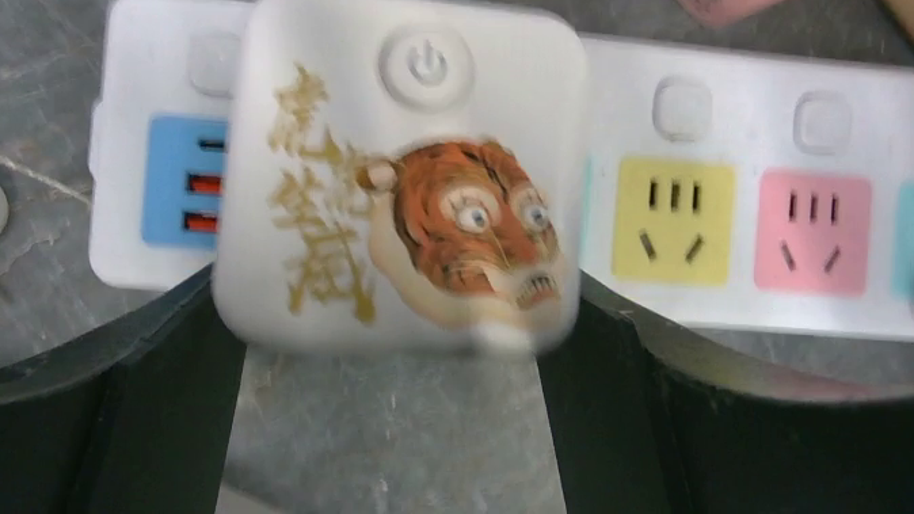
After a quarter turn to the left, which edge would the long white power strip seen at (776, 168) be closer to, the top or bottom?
Top
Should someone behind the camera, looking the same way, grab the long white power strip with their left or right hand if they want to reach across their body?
Left
